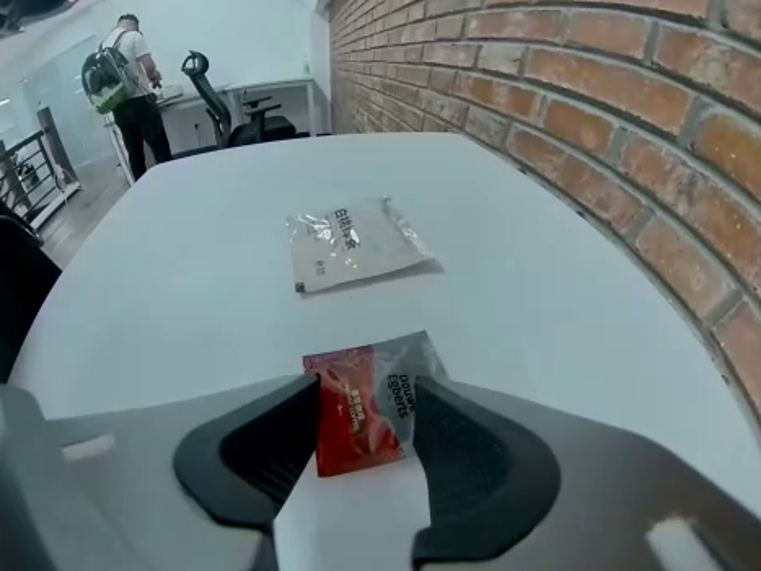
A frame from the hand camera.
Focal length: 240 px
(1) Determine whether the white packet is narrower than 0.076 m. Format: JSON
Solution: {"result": false}
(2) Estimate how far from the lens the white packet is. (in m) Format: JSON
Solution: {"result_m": 0.187}
